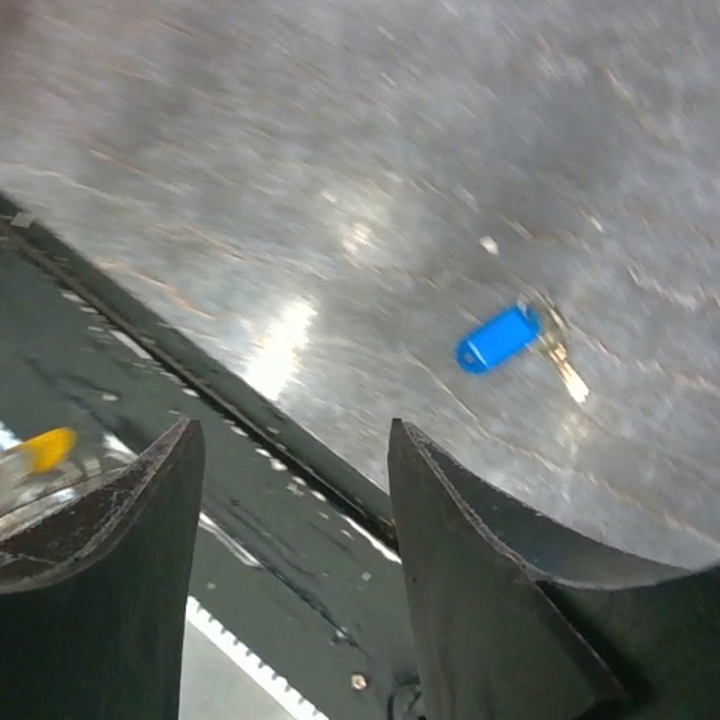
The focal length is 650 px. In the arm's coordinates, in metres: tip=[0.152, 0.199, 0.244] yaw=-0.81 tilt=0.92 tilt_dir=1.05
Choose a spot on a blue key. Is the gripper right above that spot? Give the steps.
Blue key: at (506, 333)
Where the gripper would land: (442, 386)
Error right in the image ≈ 0.035 m
Error up in the image ≈ 0.029 m
Image right, in the arm's axes = (cos(yaw), sin(yaw)) = (cos(-0.81), sin(-0.81)) = (0.689, -0.724)
Image up, in the arm's axes = (-sin(yaw), cos(yaw)) = (0.724, 0.689)
Move = error right × image right + error up × image up = 0.035 × (0.689, -0.724) + 0.029 × (0.724, 0.689) = (0.045, -0.005) m
Target = tip + move = (0.152, 0.199) + (0.045, -0.005) = (0.197, 0.194) m
Length of the move = √(0.045² + (-0.005)²) = 0.045 m
Lined up (within 0.02 m)? 0.045 ≥ 0.02, so no
